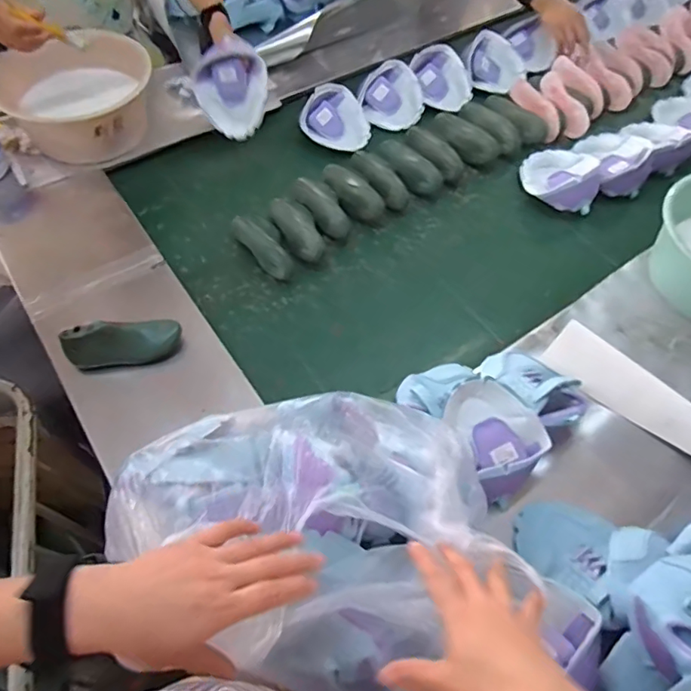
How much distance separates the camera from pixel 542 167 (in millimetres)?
1110

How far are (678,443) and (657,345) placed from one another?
0.190m

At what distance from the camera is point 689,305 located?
0.885m

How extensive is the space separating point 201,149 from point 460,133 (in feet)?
1.840

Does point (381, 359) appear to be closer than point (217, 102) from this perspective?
Yes

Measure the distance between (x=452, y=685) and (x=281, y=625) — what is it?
0.506ft

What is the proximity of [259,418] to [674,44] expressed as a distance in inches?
57.05

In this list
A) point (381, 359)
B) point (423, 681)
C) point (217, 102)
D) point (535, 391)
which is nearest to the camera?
point (423, 681)

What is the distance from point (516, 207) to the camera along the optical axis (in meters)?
1.076

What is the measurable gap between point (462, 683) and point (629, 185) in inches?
41.36

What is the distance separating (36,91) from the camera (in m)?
1.019

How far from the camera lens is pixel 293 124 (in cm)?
117.7

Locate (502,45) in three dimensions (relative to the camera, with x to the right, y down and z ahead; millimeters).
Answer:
(379, -727, 1269)

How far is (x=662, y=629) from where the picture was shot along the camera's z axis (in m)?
0.513

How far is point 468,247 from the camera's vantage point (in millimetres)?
1017

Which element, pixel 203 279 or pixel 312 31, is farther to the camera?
pixel 312 31

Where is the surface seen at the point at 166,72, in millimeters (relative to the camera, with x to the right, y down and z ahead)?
(-436, -659, 1225)

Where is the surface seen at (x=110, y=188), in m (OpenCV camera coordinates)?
(-0.482, -0.319, 1.019)

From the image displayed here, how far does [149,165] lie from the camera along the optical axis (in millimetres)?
1069

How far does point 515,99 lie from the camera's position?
1218mm

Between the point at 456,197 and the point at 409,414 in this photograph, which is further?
the point at 456,197

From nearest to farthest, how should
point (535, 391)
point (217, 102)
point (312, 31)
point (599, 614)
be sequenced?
point (599, 614)
point (535, 391)
point (217, 102)
point (312, 31)

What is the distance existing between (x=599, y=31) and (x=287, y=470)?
5.018 ft
